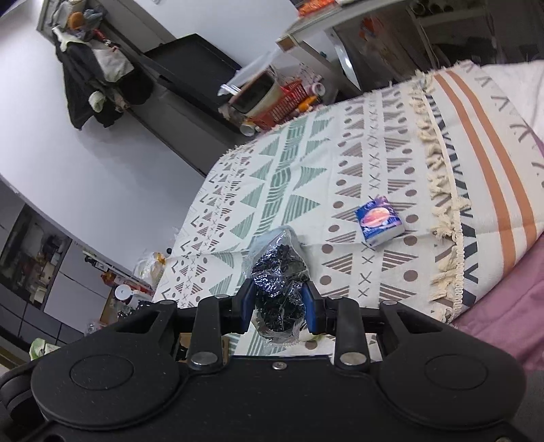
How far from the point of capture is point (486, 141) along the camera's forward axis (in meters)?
0.260

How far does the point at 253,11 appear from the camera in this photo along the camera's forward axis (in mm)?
748

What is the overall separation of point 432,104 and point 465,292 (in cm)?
34.8

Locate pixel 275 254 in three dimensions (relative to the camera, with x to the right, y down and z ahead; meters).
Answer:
(-0.002, 0.017, 0.142)

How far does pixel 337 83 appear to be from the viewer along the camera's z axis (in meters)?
0.694

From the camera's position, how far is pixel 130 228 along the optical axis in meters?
1.406

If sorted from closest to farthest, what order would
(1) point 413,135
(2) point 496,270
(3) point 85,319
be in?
(2) point 496,270 → (1) point 413,135 → (3) point 85,319

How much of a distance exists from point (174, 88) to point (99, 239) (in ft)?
3.343

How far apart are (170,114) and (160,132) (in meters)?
0.235

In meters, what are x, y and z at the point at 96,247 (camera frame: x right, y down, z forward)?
(-1.097, 0.138, 1.231)

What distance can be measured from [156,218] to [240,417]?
1718 millimetres

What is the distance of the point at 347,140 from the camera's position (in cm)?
45.2

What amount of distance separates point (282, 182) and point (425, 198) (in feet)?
1.028

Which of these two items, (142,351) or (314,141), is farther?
(314,141)

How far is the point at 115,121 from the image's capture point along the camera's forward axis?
1281 millimetres

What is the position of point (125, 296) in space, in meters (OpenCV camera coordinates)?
(-0.991, 0.467, 1.369)

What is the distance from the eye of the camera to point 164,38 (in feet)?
2.999

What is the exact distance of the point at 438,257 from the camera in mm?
248

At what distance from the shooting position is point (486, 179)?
239mm

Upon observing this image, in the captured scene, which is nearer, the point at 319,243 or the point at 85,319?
the point at 319,243

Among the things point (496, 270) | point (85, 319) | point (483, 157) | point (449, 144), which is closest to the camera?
point (496, 270)

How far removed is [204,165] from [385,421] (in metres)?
1.903

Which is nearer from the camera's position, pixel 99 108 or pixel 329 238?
pixel 329 238
